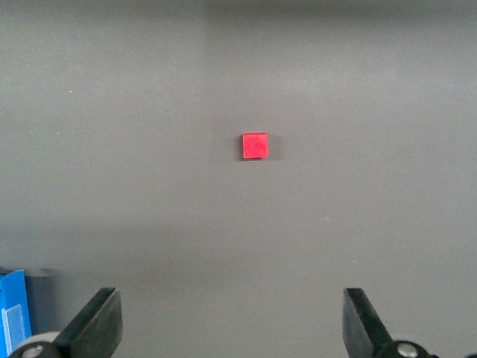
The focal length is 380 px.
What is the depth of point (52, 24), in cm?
57.9
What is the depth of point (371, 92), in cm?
59.2
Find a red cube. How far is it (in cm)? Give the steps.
Pixel: (254, 141)
Edge pixels: (255, 132), (255, 158)
Apparent span = 158 − 132 = 26 px
Real span ≈ 3.9 cm
Distance = focal length × real span / apparent span = 380 × 3.9 / 26 = 57.0 cm
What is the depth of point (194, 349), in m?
0.647
